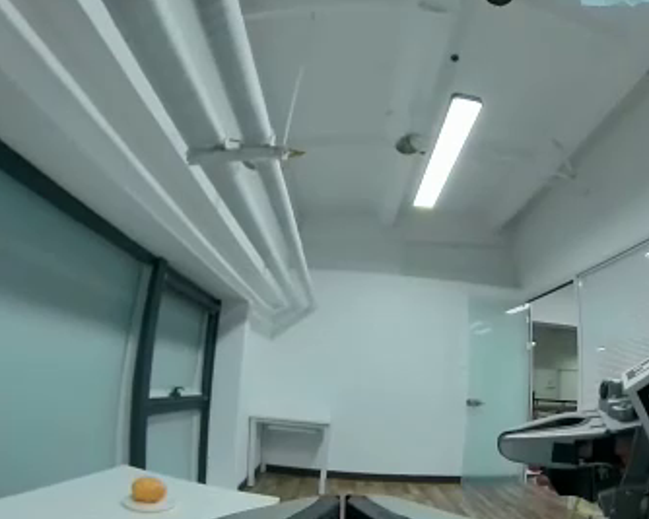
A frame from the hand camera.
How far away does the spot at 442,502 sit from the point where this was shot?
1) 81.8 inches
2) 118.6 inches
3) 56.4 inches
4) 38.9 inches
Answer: 1
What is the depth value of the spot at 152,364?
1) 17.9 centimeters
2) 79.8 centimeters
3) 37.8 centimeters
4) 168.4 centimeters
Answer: 4
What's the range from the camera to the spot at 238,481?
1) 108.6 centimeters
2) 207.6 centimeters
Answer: 2
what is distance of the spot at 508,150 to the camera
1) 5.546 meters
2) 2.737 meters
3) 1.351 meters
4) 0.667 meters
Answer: 2
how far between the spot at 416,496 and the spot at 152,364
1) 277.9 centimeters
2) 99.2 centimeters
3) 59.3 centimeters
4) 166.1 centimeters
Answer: 1
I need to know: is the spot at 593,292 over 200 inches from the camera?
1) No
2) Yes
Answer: 1
